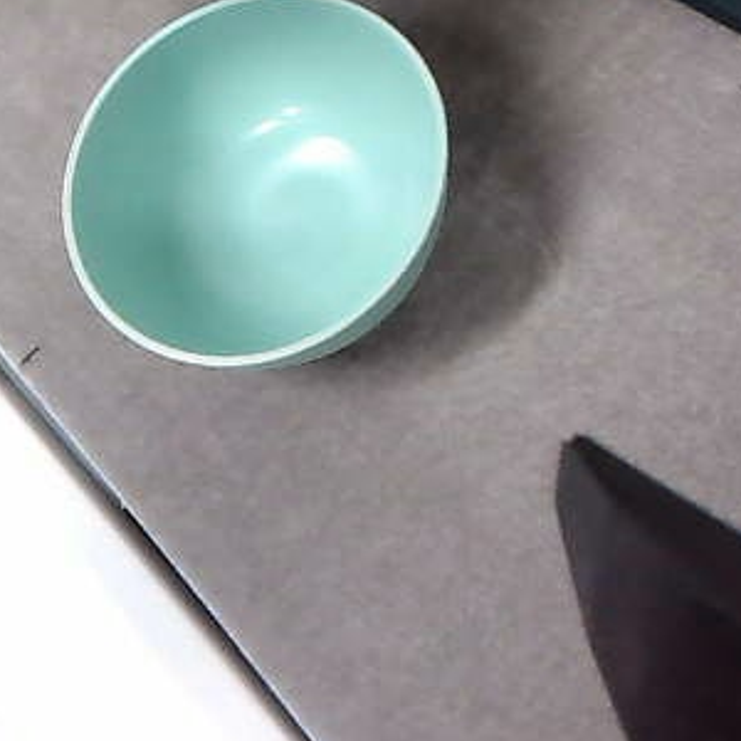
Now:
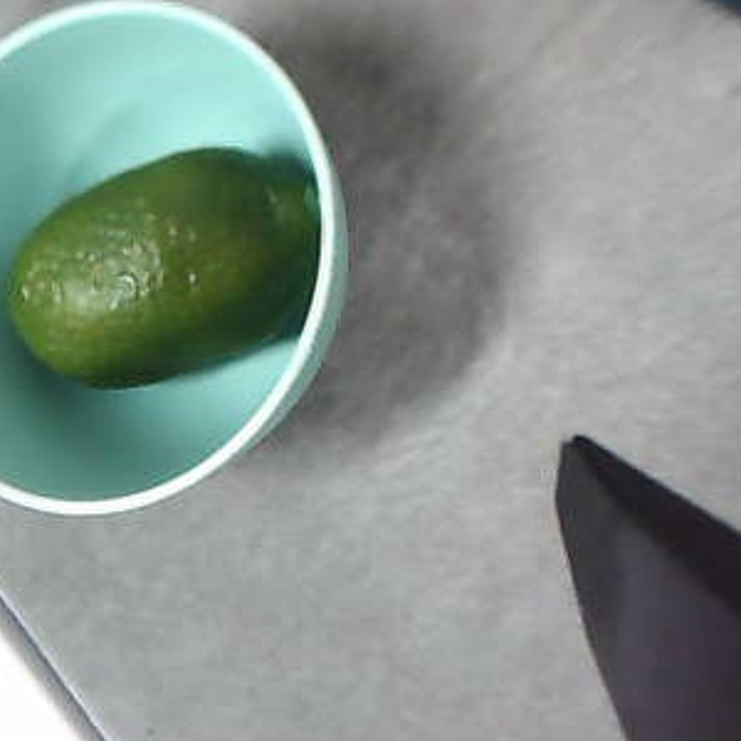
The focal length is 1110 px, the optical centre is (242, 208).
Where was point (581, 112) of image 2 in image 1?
[621, 104]
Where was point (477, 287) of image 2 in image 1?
[538, 236]
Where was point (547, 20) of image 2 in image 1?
[593, 38]
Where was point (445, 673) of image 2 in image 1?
[512, 535]
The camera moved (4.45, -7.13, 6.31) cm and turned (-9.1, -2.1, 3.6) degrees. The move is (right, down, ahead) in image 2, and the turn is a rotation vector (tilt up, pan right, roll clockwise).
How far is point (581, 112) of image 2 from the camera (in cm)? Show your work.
In image 1: (621, 104)
Lens distortion: small
Without the rotation = (621, 104) rotated by (9.1, 2.1, -3.6) degrees = (666, -107)
Parallax in y = -107 - 112 = -219 px
Pixels from centre = -107 - 208 = -315 px
Depth = (focal length × move down - pixels from centre × move ahead) / parallax = (1110 × (-7.13) - (-315) × 6.31) / (-219) = (-7914.3 - (-1987.65)) / (-219) = -5926.65 / (-219) = 27.1 cm
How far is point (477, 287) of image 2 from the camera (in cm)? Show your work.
In image 1: (538, 236)
Lens distortion: small
Without the rotation = (538, 236) rotated by (9.1, 2.1, -3.6) degrees = (581, 38)
Parallax in y = 38 - 287 = -249 px
Pixels from centre = 38 - 208 = -170 px
Depth = (focal length × move down - pixels from centre × move ahead) / parallax = (1110 × (-7.13) - (-170) × 6.31) / (-249) = (-7914.3 - (-1072.7)) / (-249) = -6841.6 / (-249) = 27.5 cm
